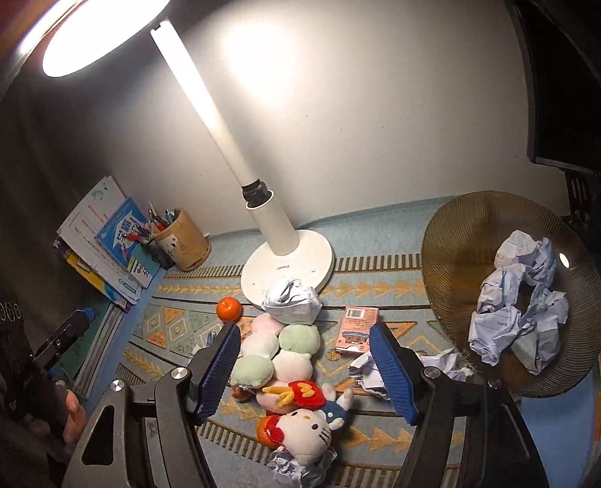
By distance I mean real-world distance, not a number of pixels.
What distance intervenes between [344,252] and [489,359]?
26.0 cm

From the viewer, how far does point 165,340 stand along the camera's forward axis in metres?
0.376

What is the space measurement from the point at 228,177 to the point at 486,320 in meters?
0.439

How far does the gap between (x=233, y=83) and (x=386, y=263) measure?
0.348 m

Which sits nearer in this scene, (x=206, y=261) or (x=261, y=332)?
(x=261, y=332)

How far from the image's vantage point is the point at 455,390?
0.061 m

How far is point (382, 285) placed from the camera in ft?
0.978

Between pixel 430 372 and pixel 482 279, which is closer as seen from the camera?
pixel 430 372

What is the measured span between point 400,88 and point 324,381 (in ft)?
1.209

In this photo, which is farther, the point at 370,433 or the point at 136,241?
the point at 136,241

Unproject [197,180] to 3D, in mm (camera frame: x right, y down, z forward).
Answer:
(-211, -170, 403)

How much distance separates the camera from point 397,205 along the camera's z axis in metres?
0.344

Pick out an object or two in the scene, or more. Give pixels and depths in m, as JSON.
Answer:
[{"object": "pink box", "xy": [357, 330], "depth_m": 0.249}, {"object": "brown ribbed bowl", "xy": [469, 233], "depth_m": 0.259}, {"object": "pastel plush toy", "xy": [292, 366], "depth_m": 0.237}, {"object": "Hello Kitty plush", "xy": [304, 431], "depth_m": 0.162}]

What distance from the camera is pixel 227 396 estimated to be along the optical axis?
10.43 inches

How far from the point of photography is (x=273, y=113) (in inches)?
10.88

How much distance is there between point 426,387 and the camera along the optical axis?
0.067m

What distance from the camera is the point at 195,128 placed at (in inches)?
12.28

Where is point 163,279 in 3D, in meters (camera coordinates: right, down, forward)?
(-0.361, 0.036, 0.519)
